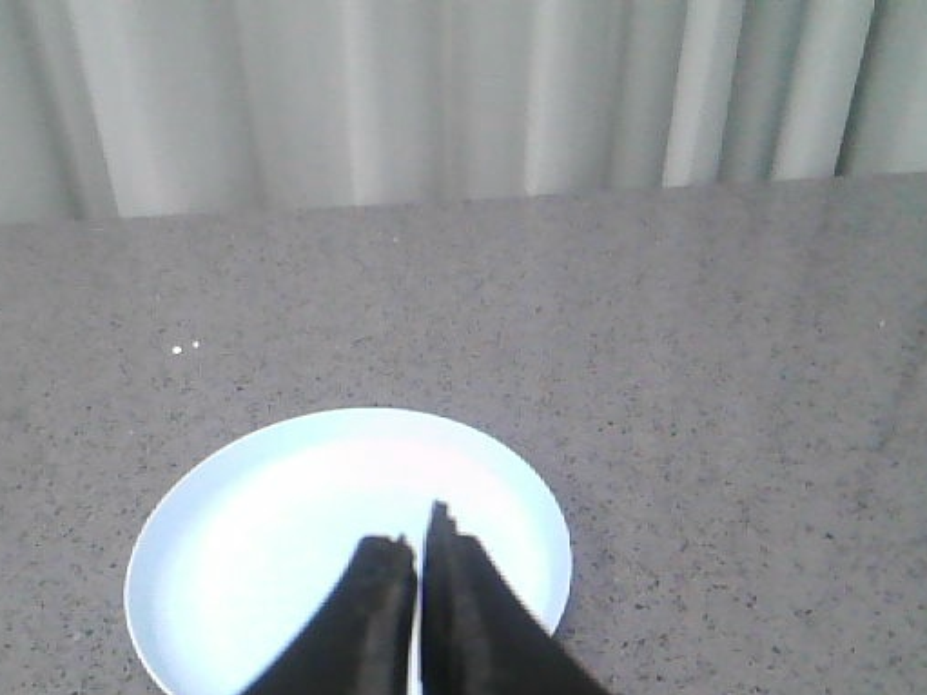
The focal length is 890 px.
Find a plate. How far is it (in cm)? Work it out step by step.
Location: (247, 545)
Edges: (126, 600), (550, 491)
Size in pixels = √((550 - 126)² + (600 - 491)²) = 438 px
True size ≈ 18.5 cm
Distance from the camera = focal length · true size / size in pixels = 890 · 18.5 / 438 = 37.6 cm
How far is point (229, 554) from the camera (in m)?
0.402
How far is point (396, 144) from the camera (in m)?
0.664
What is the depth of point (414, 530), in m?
0.411
